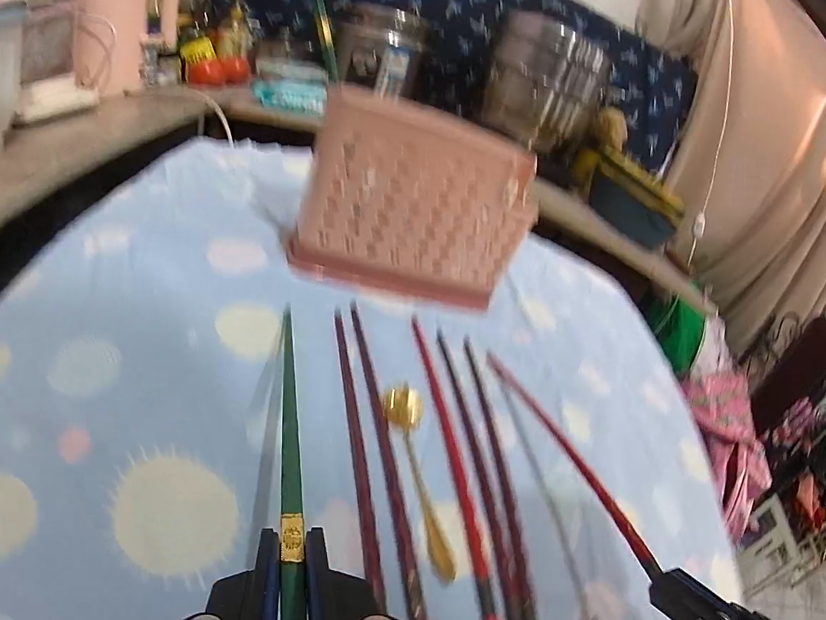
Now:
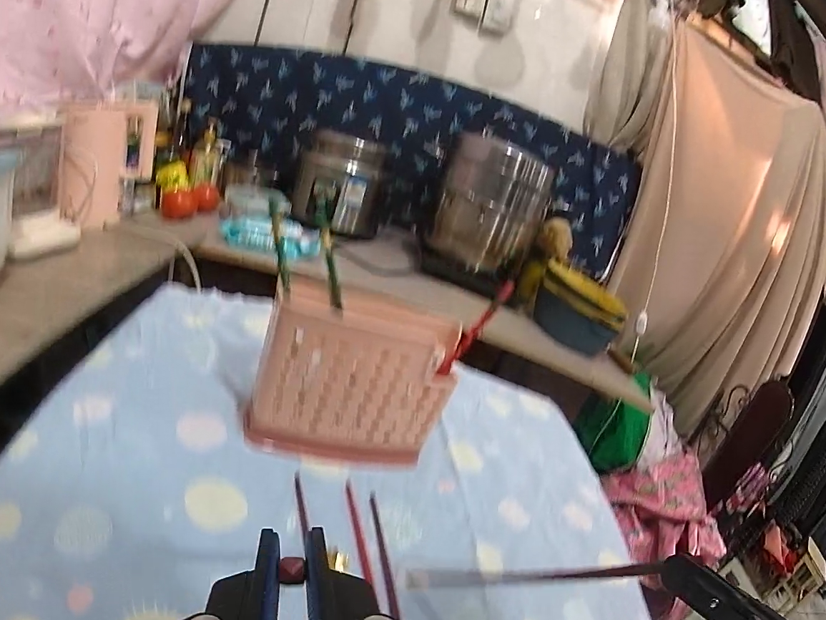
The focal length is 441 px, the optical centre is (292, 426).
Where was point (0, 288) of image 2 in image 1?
[8, 148]
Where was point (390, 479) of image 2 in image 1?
[460, 320]
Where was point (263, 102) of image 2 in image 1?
out of view
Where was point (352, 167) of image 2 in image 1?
[394, 39]
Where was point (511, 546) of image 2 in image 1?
[597, 412]
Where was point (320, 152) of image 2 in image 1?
[358, 23]
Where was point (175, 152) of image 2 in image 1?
[200, 28]
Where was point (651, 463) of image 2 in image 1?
[704, 374]
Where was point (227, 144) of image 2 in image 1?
[256, 25]
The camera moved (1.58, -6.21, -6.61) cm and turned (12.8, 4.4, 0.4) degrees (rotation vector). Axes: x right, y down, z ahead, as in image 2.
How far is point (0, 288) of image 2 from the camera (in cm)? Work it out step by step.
Match in image 1: (8, 148)
Lens distortion: too large to triangulate
Depth: about 47.5 cm
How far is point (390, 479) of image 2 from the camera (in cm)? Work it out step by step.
Match in image 1: (460, 320)
Lens distortion: too large to triangulate
Depth: about 43.0 cm
